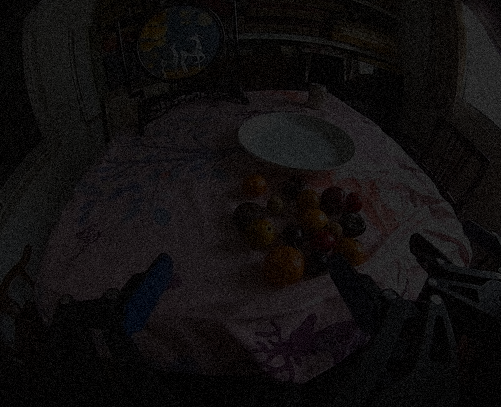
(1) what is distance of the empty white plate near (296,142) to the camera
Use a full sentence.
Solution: The camera is separated from the empty white plate near (296,142) by 16.3 inches.
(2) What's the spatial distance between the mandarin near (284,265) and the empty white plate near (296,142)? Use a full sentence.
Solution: The distance from the mandarin near (284,265) to the empty white plate near (296,142) is 12.0 inches.
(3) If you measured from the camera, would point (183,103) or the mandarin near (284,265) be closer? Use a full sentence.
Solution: Depth-wise, of point (183,103) and the mandarin near (284,265), the nearer is the mandarin near (284,265).
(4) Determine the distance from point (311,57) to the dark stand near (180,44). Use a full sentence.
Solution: Point (311,57) and the dark stand near (180,44) are 37.3 inches apart.
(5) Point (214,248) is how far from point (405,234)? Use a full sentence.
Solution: The direct distance between point (405,234) and point (214,248) works out to 11.6 inches.
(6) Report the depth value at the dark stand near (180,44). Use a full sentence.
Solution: The image puts the dark stand near (180,44) at a depth of 17.3 inches.
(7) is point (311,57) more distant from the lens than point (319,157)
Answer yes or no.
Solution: yes
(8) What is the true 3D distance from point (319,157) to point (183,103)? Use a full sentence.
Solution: In the real scene, point (319,157) and point (183,103) are separated by 22.6 inches, point to point.
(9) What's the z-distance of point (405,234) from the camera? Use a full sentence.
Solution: From where the picture was taken, point (405,234) is about 9.0 inches away.
